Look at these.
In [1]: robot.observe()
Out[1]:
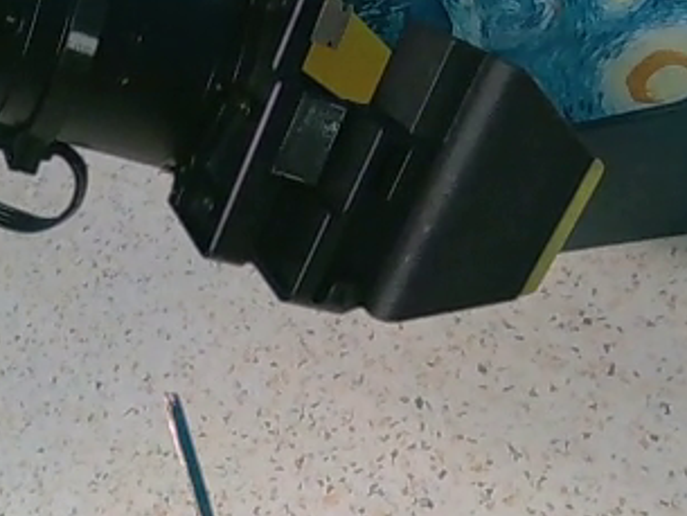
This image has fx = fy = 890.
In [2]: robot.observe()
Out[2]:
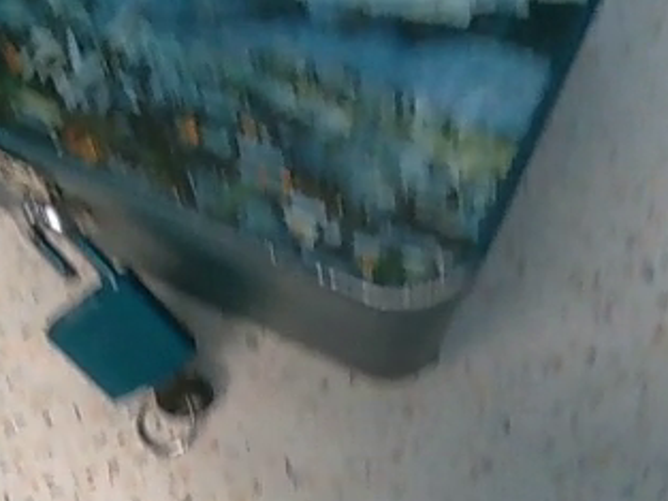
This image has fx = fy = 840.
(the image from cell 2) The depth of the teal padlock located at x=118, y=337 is 18 cm.
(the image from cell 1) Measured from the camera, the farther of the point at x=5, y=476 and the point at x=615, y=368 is the point at x=5, y=476.
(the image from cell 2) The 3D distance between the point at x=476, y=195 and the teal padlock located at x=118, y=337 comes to 9 cm.
